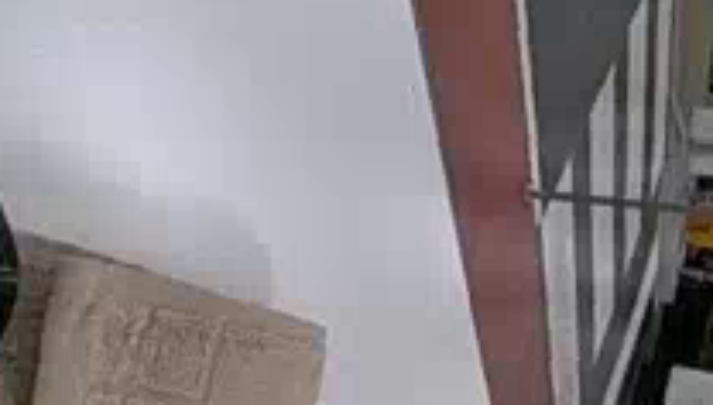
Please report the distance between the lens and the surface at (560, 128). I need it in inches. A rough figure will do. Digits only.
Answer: 157
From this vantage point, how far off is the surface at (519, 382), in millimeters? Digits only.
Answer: 3986
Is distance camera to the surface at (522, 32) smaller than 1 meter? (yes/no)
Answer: no
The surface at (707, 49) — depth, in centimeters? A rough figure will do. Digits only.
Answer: 851
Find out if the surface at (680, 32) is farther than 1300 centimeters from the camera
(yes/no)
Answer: no
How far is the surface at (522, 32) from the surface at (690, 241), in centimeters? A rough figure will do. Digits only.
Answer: 625
